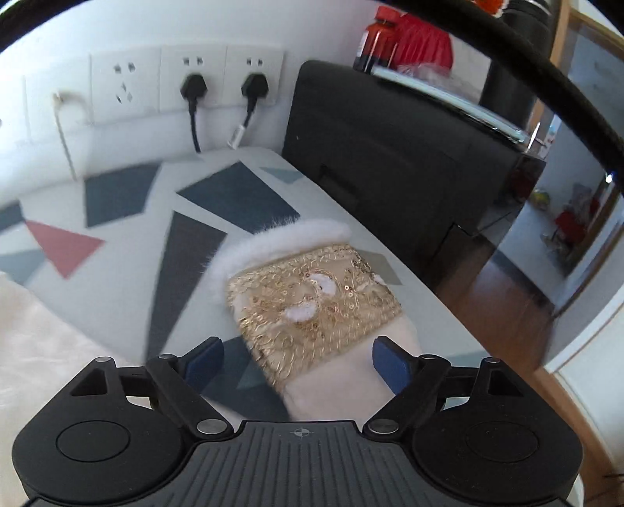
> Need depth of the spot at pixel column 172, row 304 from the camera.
18.4 centimeters.
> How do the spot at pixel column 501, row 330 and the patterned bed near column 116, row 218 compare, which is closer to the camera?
The patterned bed near column 116, row 218.
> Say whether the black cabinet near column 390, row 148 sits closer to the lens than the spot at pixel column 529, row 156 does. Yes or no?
No.
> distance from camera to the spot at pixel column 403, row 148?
25.0 centimeters.
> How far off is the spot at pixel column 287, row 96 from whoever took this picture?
37.3 centimeters.
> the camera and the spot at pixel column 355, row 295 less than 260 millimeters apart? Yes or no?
Yes.
